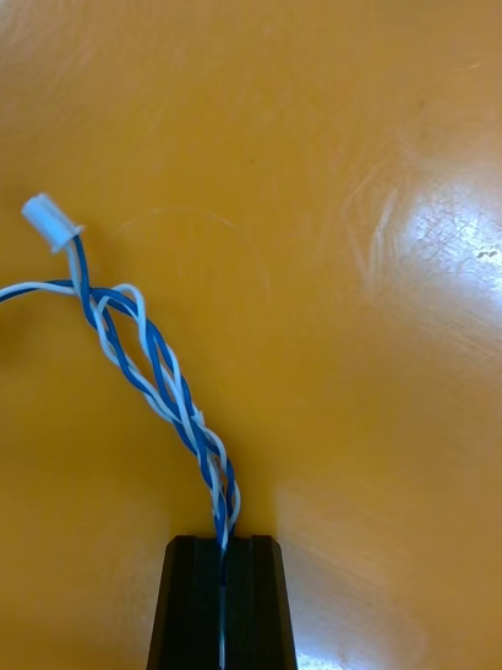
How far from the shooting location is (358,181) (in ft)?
0.276

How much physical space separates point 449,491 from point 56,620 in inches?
3.46

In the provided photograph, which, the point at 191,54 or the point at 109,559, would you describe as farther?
the point at 109,559

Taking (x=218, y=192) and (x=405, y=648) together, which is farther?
(x=405, y=648)

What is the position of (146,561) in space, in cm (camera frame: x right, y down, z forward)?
(-2.2, 4.7, 10.1)

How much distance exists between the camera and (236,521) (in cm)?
10.0

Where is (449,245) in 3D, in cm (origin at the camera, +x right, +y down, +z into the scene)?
(3.6, -1.6, 8.8)

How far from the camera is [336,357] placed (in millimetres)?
92

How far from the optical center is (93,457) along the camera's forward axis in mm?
94

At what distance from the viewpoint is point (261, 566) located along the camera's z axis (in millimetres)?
93

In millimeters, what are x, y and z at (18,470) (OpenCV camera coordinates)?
(-46, 27, 93)

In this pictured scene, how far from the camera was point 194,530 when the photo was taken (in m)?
0.100

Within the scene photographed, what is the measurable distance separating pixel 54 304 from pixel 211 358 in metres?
0.030

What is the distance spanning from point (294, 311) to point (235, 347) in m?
0.013

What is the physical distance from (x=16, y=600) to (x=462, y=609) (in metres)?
0.097

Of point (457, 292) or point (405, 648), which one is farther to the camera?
point (405, 648)

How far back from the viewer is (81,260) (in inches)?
3.26

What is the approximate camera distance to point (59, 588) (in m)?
0.101

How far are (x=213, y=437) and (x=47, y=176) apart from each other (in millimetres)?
56

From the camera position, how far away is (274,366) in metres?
0.092

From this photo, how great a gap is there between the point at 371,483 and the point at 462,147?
0.066 meters
